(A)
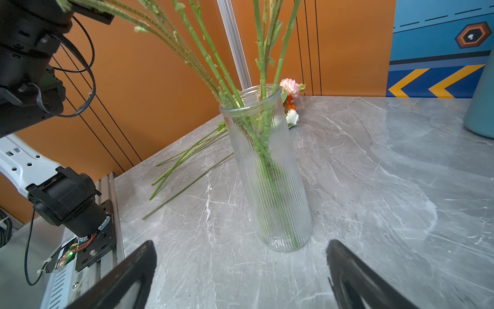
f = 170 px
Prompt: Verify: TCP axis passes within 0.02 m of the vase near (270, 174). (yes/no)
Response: No

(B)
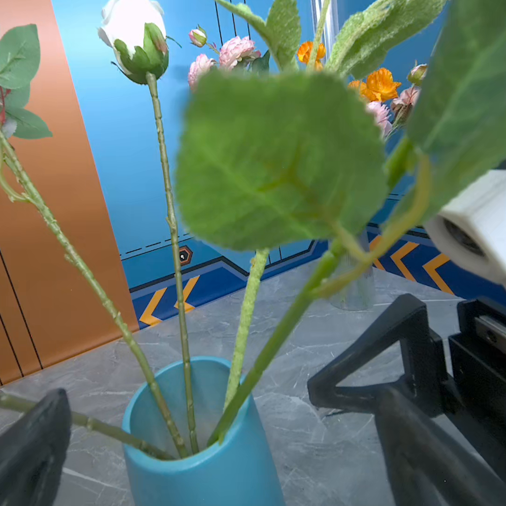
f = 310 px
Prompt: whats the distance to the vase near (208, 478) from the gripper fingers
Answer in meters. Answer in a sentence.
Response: The vase near (208, 478) is 0.071 m away.

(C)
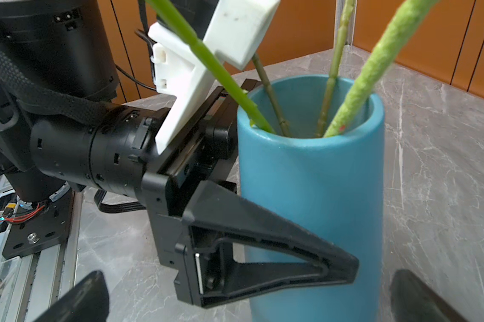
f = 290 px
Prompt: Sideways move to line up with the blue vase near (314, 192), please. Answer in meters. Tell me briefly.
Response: About 0.031 m to the right, I think.

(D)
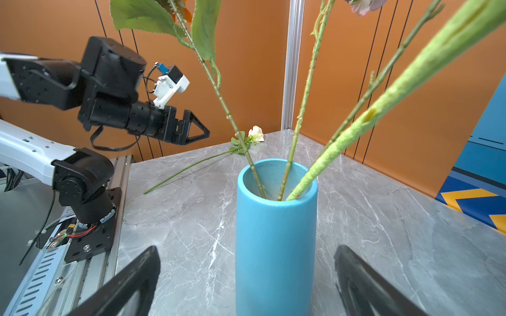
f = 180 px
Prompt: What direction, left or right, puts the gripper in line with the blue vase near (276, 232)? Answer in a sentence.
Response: That's right.

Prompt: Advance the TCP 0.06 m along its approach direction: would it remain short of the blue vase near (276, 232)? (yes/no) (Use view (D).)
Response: No

